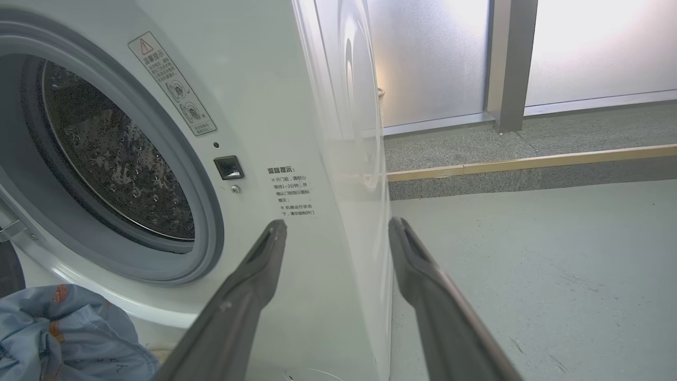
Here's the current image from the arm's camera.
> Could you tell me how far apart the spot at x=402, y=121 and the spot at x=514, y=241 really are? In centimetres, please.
Approximately 64.8 centimetres
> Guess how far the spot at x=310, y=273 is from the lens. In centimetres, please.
Approximately 26.1 centimetres
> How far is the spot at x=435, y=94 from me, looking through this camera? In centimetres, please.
Approximately 104.8 centimetres
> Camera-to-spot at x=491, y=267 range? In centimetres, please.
Approximately 64.4 centimetres
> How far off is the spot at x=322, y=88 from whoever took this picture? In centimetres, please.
Approximately 18.2 centimetres
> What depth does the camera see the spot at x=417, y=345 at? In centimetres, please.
Approximately 51.9 centimetres
